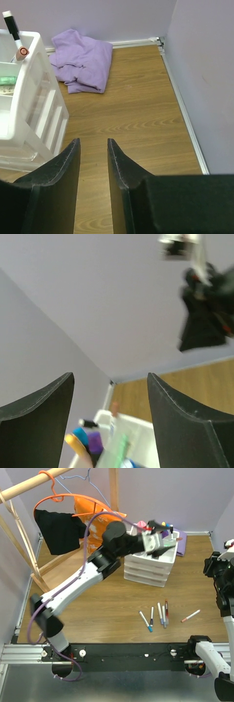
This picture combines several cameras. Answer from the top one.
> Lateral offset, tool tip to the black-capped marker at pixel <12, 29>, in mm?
left 127
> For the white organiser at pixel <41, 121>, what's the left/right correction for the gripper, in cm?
left 10.5
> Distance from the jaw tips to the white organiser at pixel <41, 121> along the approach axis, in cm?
14.6
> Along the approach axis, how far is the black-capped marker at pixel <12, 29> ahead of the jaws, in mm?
209
